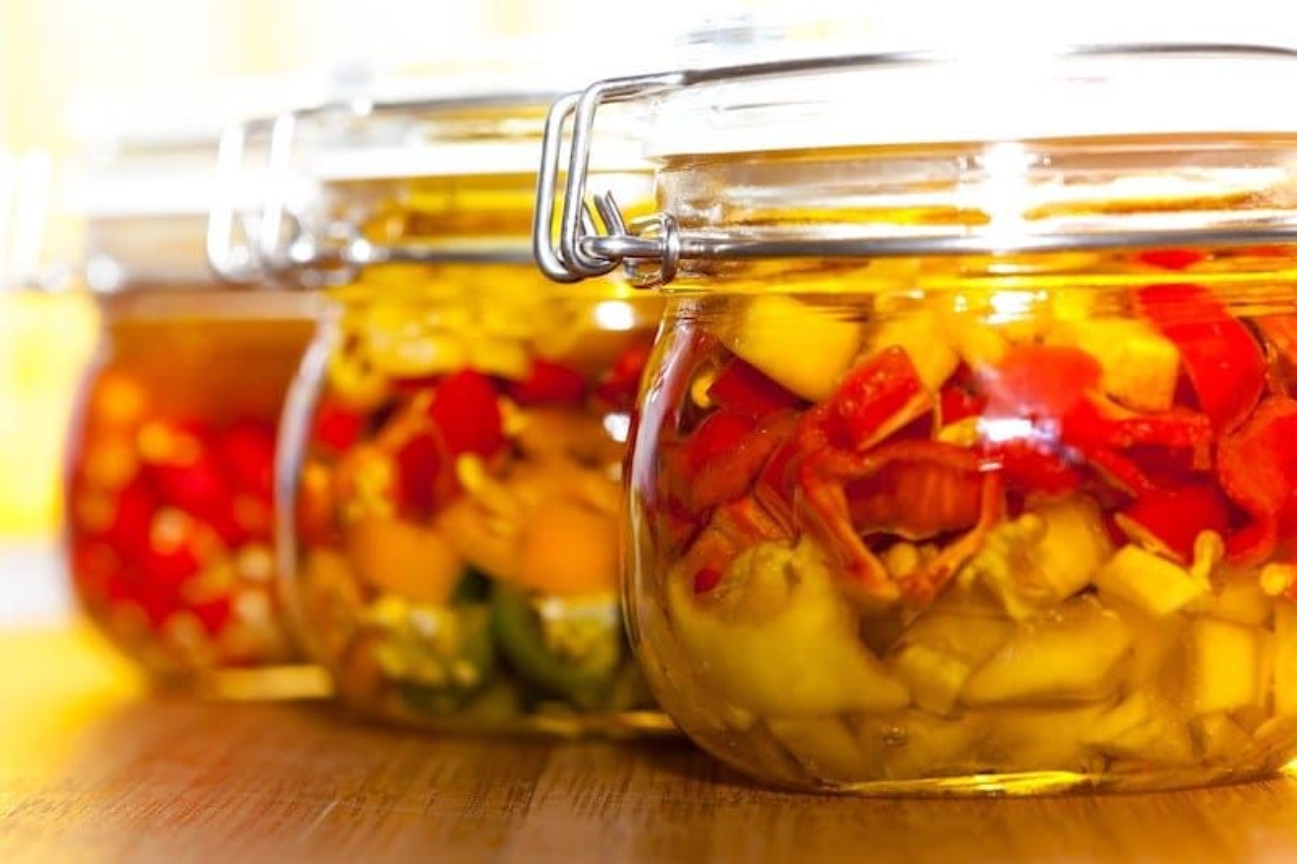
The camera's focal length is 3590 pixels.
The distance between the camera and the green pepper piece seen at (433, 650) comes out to 579 mm.
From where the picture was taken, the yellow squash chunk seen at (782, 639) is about 501 mm away.
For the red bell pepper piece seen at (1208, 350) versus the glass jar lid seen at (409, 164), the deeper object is the glass jar lid.
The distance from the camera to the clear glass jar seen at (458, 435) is 574 mm.
